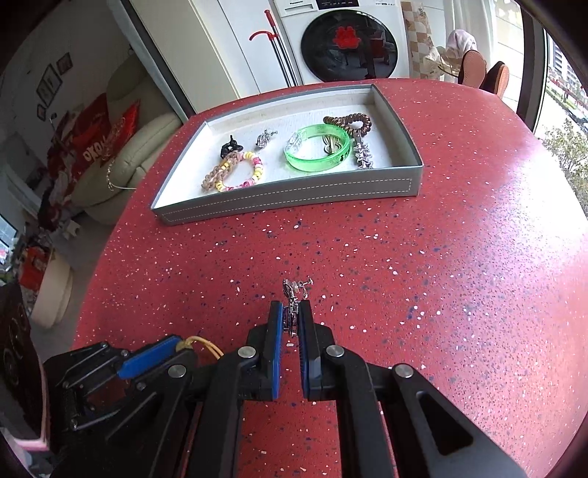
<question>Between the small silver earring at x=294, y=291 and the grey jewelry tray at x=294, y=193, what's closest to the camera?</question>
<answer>The small silver earring</answer>
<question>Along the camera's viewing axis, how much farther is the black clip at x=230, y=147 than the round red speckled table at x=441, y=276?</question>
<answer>14.3 centimetres</answer>
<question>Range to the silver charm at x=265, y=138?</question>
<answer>27.6 centimetres</answer>
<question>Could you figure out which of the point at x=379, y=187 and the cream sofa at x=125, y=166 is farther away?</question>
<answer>The cream sofa at x=125, y=166</answer>
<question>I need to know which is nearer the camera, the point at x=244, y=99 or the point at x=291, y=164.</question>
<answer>The point at x=291, y=164</answer>
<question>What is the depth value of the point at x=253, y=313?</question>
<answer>17.3 centimetres</answer>
